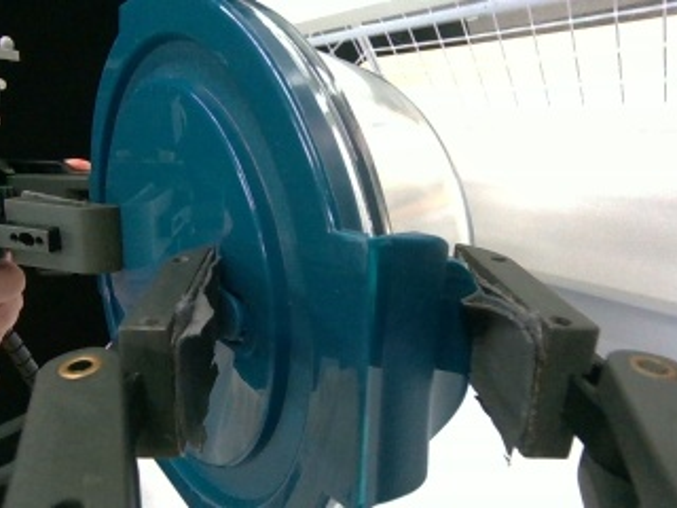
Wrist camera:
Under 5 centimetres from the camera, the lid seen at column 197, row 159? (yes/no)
No.
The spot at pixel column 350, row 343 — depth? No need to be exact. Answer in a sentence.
The spot at pixel column 350, row 343 sits about 7 centimetres away.
